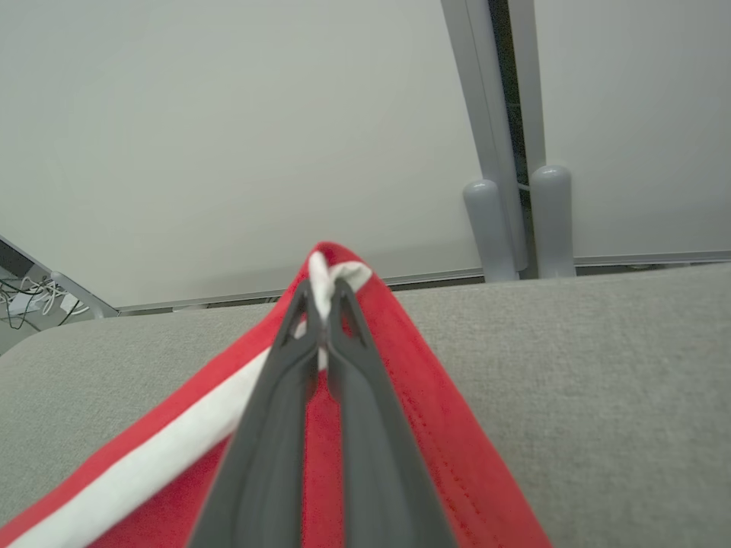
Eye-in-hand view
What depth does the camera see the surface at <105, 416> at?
Around 287 millimeters.
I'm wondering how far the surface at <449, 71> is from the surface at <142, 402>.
Looks like 399 millimeters.
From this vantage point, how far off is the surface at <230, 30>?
Approximately 355 millimeters.
